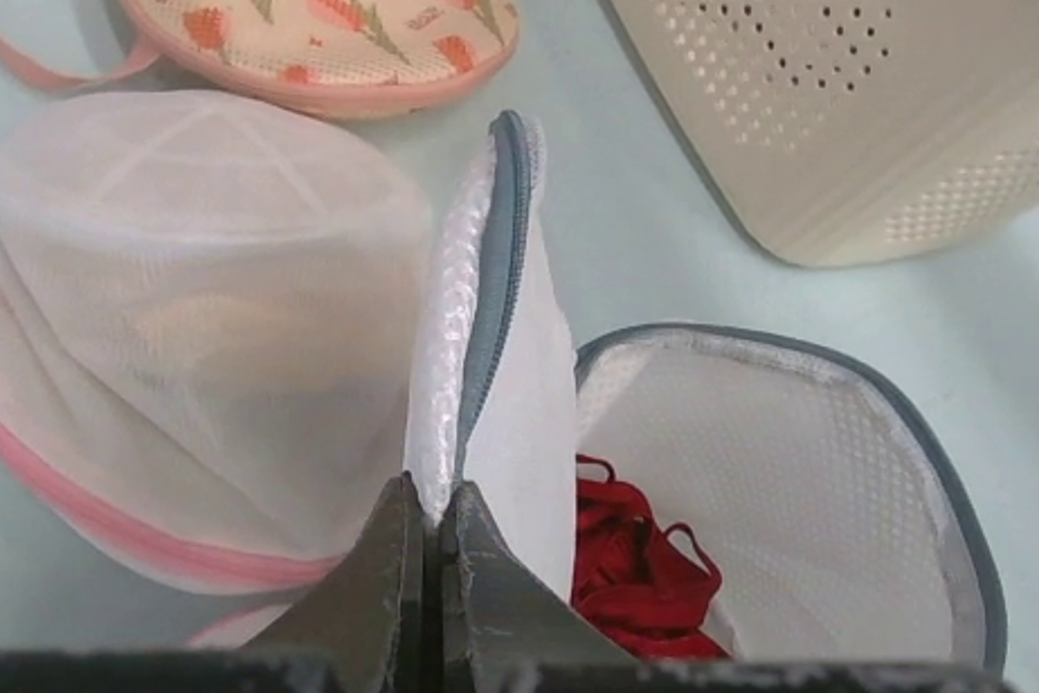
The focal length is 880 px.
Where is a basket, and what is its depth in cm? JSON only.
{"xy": [898, 46], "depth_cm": 34.3}
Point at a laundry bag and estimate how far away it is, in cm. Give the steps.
Position in the image: (194, 302)
Opposite edges: (165, 580), (210, 94)
Span in pixels = √((210 - 165)² + (580 - 94)²) = 488 px
True span ≈ 17.0 cm
Distance from the camera = focal length · true span / span in pixels = 880 · 17.0 / 488 = 30.7 cm
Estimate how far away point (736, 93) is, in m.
0.42
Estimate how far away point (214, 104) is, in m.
0.31
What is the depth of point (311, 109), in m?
0.35
